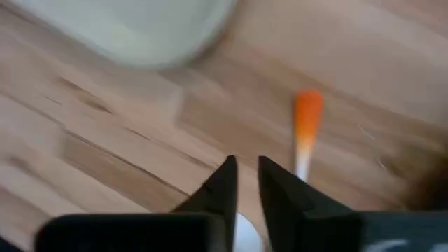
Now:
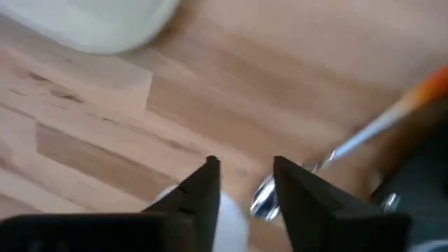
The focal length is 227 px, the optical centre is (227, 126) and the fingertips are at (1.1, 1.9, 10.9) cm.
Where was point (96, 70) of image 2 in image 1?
[131, 83]
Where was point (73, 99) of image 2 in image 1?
[104, 110]
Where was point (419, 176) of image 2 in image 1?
out of view
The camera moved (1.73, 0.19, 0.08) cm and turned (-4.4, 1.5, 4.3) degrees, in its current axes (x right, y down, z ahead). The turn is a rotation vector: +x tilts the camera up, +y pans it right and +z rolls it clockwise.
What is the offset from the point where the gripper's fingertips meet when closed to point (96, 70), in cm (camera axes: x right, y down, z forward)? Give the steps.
Same point in image 1: (131, 83)
Lens distortion: small
With the camera's turn undone = (131, 83) rotated by (4.4, -1.5, -4.3) degrees = (119, 72)
Parallax in x = 119 - 96 = 23 px
Pixels from centre = 119 - 227 = -108 px
Depth = (focal length × move right - pixels from centre × move ahead) / parallax = (227 × 1.73 - (-108) × 0.08) / 23 = (392.71 - (-8.64)) / 23 = 401.35 / 23 = 17.4 cm
Right of the camera = (x - centre x) × depth / focal length = (96 - 227) × 17.4 / 227 = -10.0 cm
Down from the camera = (y - centre y) × depth / focal length = (70 - 126) × 17.4 / 227 = -4.3 cm
Offset = (right, down, depth) - fingertips = (-10.0, -4.3, 17.4) - (1.1, 1.9, 10.9) = (-11.1, -6.2, 6.5) cm
Between the fingers? no
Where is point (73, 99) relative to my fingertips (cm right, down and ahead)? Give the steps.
Same point in image 1: (104, 110)
Lens distortion: small
With the camera's turn undone = (104, 110) rotated by (4.4, -1.5, -4.3) degrees = (94, 102)
Parallax in x = 94 - 73 = 21 px
Pixels from centre = 94 - 227 = -133 px
Depth = (focal length × move right - pixels from centre × move ahead) / parallax = (227 × 1.73 - (-133) × 0.08) / 21 = (392.71 - (-10.64)) / 21 = 403.35 / 21 = 19.2 cm
Right of the camera ≈ -13.2 cm
Down from the camera ≈ -2.3 cm
Offset = (right, down, depth) - fingertips = (-13.2, -2.3, 19.2) - (1.1, 1.9, 10.9) = (-14.3, -4.2, 8.3) cm
Between the fingers? no
